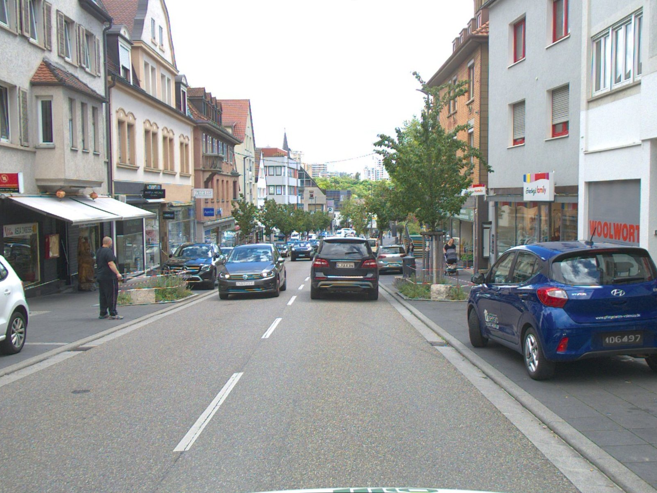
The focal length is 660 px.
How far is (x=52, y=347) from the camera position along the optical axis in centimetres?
1035

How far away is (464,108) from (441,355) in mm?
26162

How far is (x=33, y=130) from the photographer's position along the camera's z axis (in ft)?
65.5

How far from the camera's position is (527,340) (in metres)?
7.73

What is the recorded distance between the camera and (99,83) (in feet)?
83.7

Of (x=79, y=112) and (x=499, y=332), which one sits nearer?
(x=499, y=332)

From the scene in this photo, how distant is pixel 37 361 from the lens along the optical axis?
30.3ft

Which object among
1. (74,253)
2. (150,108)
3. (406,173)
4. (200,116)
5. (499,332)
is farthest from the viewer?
(200,116)

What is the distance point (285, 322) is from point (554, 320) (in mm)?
6779

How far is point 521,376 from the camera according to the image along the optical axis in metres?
7.60

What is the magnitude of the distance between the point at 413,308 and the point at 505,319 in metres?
7.39

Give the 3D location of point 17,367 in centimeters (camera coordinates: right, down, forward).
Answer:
(-405, 151, 878)

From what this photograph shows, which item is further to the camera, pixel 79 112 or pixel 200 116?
pixel 200 116

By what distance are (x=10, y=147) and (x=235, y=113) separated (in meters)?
62.6

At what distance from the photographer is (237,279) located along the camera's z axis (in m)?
19.6

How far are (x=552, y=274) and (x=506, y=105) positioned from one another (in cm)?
1852

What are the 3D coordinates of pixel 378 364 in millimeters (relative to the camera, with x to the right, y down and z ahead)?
(645, 1433, 8442)

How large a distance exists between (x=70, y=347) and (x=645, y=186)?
1137 centimetres

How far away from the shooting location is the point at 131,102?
2977cm

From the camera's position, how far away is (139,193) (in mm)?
31084

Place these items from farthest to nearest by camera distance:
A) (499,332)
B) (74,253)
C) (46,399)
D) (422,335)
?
(74,253)
(422,335)
(499,332)
(46,399)

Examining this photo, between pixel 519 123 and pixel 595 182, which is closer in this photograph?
pixel 595 182

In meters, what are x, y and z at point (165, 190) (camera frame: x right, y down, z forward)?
(-7.63, -2.52, 31.35)
